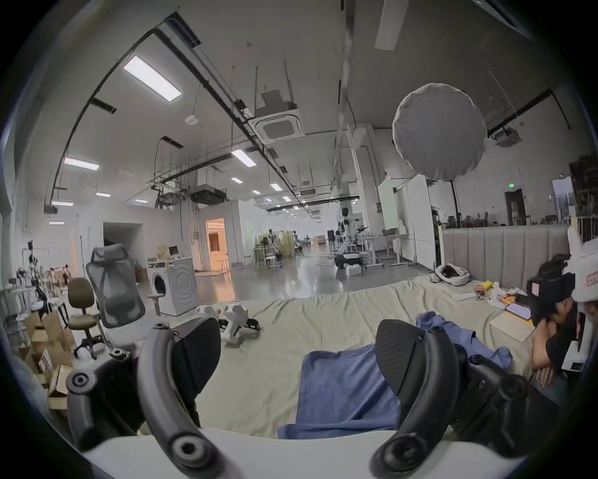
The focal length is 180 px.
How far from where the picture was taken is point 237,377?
0.46 metres

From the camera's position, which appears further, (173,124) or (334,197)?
(334,197)

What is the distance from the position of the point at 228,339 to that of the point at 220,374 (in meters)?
0.19

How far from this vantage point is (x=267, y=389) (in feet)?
1.31

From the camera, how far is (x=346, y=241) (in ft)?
14.44

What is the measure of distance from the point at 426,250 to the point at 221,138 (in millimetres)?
7126

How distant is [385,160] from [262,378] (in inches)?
300.10

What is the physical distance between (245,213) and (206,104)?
476.0cm

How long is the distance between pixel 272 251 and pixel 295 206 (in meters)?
2.31

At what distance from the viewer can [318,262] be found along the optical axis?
5897mm

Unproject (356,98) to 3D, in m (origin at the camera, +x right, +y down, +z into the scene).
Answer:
(1.814, -4.507, 4.224)

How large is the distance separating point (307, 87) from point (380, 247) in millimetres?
5473

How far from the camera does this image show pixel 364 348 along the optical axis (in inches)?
21.17

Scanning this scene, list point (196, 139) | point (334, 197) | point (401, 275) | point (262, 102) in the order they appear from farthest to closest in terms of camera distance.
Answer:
point (334, 197) > point (196, 139) > point (262, 102) > point (401, 275)

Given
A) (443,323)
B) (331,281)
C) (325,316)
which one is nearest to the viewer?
(443,323)

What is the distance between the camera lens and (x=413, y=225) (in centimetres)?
326.4

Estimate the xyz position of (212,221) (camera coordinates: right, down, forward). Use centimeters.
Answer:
(-392.7, -85.6, 746.7)

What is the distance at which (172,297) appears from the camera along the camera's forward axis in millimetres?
2013

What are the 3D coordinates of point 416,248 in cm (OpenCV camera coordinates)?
(251.2, 15.9, 323.4)

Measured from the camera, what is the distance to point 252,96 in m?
3.97

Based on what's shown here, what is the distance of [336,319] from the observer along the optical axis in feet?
2.73

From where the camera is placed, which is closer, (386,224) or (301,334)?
(301,334)

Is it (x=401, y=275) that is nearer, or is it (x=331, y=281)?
(x=401, y=275)
